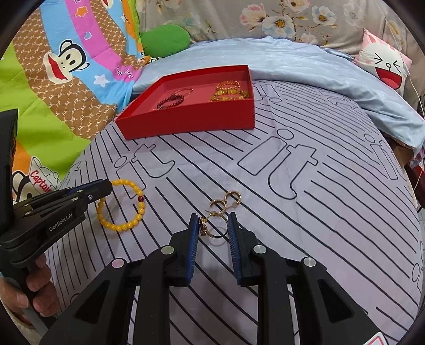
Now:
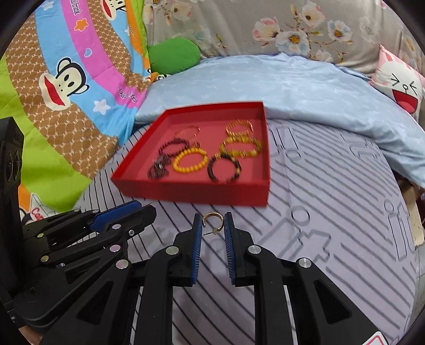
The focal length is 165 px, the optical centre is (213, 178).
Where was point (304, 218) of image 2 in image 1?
[289, 137]
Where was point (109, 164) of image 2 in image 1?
[109, 124]
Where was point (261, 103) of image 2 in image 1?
[246, 66]
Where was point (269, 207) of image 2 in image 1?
[256, 129]
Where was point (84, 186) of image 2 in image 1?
[84, 146]
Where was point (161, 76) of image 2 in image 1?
[153, 59]
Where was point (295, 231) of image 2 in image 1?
[282, 143]
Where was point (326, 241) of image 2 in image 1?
[312, 152]
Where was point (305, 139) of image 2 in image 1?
[286, 92]
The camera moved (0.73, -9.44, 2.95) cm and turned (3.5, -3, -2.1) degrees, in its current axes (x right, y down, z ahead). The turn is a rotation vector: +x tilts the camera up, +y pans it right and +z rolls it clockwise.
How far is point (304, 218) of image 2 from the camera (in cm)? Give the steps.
Same point in image 1: (289, 137)
Lens distortion: too large to triangulate
Depth by eye ≈ 18.2 cm
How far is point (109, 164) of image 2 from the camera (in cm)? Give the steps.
Same point in image 1: (109, 124)
Lens distortion: too large to triangulate
Depth by eye ≈ 35.3 cm
